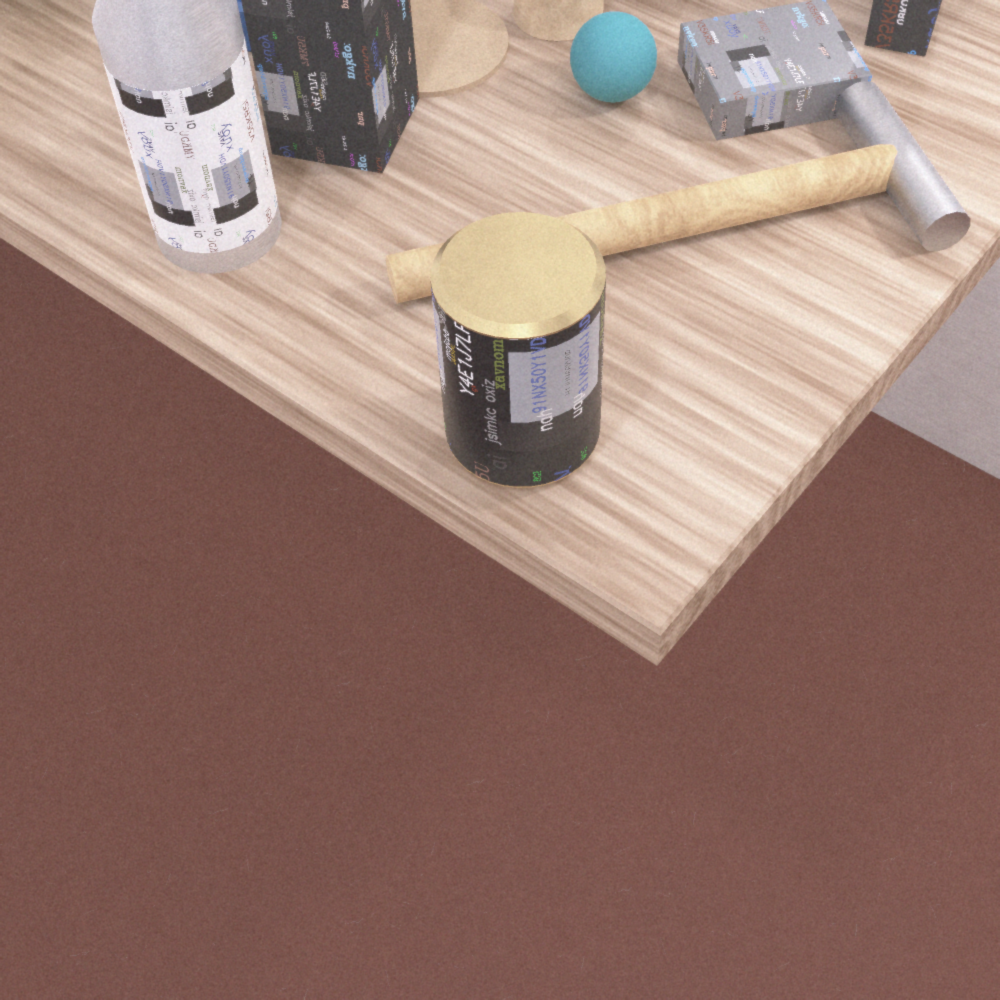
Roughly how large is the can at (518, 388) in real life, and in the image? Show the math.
Actual span ≈ 12.6 cm
Edge pixels: (518, 212), (518, 487)
Apparent span = 487 - 212 = 275 px
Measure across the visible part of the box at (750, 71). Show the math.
Actual span ≈ 9.5 cm
Edge pixels: (688, 83), (857, 52)
Apparent span = √((857 - 688)² + (83 - 52)²) = 172 px
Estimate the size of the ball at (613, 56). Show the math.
Actual span ≈ 4.8 cm
Edge pixels: (613, 11), (613, 101)
Apparent span = 101 - 11 = 90 px
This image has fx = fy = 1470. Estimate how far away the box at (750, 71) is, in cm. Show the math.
Depth = focal length · actual span / apparent span = 1470 · 9.5 / 172 = 81.2 cm
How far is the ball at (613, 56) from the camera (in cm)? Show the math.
Depth = focal length · actual span / apparent span = 1470 · 4.8 / 90 = 78.4 cm
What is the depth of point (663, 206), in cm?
75.7
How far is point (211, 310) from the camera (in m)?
0.757
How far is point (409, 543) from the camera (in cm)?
173.1
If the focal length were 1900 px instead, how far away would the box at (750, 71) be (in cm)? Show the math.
Depth = focal length · actual span / apparent span = 1900 · 9.5 / 172 = 104.9 cm
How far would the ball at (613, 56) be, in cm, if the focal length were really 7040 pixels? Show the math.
Depth = focal length · actual span / apparent span = 7040 · 4.8 / 90 = 375.5 cm
